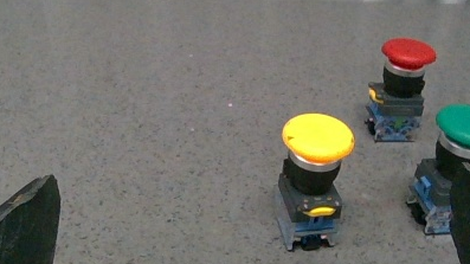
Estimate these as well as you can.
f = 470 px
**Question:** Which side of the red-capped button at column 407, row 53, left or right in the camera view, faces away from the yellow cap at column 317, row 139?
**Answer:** right

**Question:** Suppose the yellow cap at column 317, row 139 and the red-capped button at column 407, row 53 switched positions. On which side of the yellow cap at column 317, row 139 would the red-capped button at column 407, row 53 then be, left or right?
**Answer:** left

